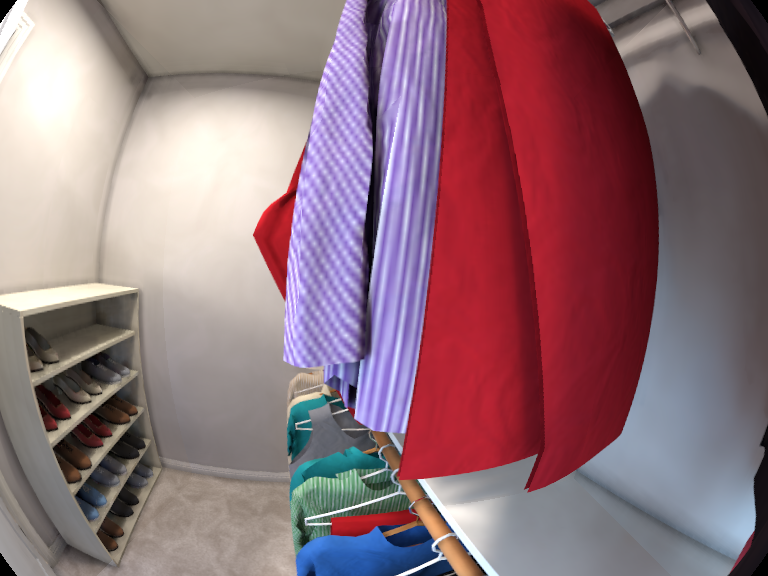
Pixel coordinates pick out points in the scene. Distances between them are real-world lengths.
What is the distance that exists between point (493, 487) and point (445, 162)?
19.56 inches

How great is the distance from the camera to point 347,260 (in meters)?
0.215

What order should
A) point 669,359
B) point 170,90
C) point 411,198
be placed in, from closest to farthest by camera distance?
point 411,198 → point 669,359 → point 170,90

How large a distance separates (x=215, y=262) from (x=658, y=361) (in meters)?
1.617

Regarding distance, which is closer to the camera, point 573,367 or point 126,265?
point 573,367

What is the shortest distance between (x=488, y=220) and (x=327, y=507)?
28.89 inches

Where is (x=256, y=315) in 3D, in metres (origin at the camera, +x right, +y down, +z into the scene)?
(-0.645, 0.139, 1.318)

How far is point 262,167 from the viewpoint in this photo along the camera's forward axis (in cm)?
126.4

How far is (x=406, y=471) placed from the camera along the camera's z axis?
0.193 metres

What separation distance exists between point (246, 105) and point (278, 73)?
26.8 cm

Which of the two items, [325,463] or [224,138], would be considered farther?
[224,138]

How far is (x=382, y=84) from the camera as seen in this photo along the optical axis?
21.7 cm

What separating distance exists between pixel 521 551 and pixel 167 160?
1905 millimetres

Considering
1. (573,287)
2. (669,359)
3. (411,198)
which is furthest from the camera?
(669,359)

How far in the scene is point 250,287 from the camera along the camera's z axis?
4.263 ft

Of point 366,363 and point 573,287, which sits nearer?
point 573,287

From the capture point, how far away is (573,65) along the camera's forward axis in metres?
0.161

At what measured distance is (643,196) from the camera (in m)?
0.191

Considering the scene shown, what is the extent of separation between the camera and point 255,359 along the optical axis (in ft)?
4.358

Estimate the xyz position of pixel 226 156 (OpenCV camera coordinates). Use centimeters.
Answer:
(-82.1, -68.6, 119.6)

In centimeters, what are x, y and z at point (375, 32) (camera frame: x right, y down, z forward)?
(-1.0, -30.6, 23.8)

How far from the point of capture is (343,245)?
21.3 centimetres

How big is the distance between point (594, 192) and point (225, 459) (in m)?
1.934
